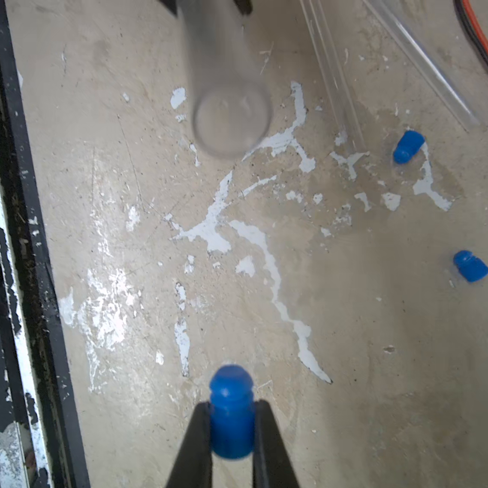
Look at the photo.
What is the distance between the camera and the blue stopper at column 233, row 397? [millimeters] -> I'd estimate 85 mm.
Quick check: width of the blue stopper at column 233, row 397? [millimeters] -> roughly 13 mm
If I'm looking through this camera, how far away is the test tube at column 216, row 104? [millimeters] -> About 238 mm.
